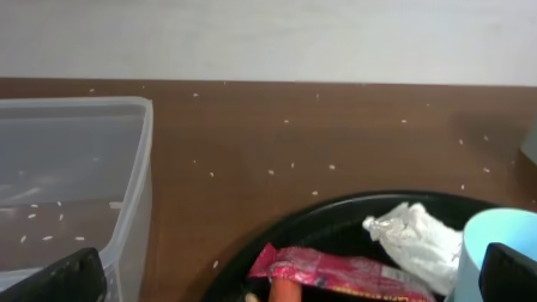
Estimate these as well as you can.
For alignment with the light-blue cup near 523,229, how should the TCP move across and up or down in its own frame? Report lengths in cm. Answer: Right by 13.9 cm, down by 8.6 cm.
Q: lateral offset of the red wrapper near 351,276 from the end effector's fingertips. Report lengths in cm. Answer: Right by 3.8 cm.
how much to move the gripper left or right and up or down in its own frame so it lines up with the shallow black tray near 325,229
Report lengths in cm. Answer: Right by 2.6 cm, down by 15.4 cm.
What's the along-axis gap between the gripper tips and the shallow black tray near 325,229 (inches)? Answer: 7.6 in.
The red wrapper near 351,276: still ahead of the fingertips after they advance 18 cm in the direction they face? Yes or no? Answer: No.
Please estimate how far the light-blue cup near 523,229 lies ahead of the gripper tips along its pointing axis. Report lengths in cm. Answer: 11.4 cm.
